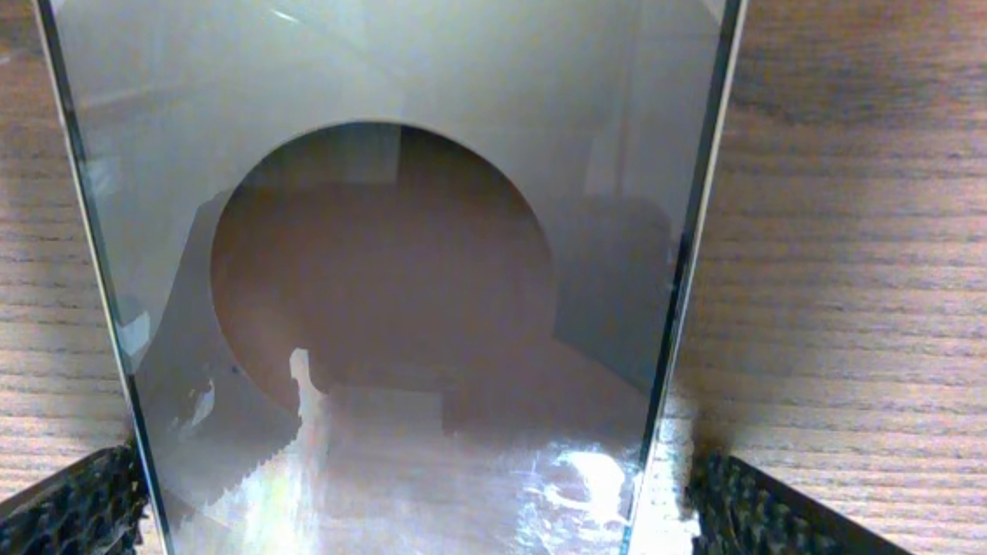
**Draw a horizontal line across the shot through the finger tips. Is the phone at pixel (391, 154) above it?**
Yes.

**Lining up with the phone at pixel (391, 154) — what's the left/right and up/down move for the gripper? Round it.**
Before approaching the phone at pixel (391, 154), the arm must first move 0 cm left and 6 cm up.

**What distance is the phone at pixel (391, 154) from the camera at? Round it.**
As far as I can tell, the phone at pixel (391, 154) is 7 cm from the camera.

